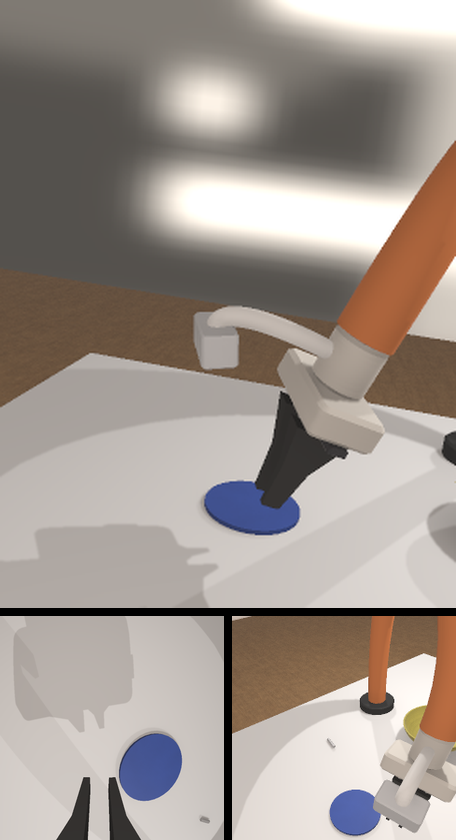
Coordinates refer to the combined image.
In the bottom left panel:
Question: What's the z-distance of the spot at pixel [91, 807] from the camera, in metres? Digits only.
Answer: 0.179

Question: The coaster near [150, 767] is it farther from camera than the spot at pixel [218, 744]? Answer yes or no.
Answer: no

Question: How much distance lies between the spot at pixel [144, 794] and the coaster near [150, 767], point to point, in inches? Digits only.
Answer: 1.4

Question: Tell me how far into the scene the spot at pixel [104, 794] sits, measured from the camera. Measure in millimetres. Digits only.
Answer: 181

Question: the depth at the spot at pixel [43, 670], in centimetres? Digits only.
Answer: 14.7

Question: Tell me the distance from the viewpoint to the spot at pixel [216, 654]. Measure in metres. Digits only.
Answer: 0.204

